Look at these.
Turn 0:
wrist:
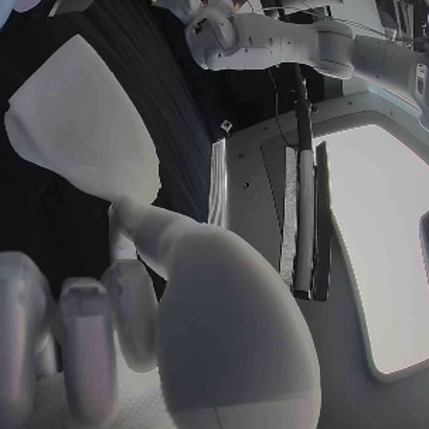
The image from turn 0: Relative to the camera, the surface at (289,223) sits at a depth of 52 cm.
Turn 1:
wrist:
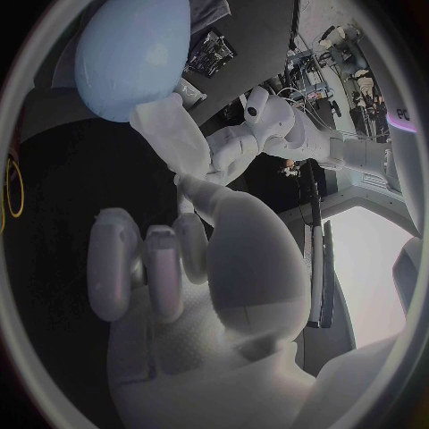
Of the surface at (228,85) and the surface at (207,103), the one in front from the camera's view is the surface at (228,85).
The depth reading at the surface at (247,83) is 46 cm.
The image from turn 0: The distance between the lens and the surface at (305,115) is 60 cm.
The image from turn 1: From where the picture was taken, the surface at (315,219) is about 46 cm away.
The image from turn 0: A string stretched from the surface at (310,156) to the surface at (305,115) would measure 13 cm.
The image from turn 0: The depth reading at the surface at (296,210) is 53 cm.
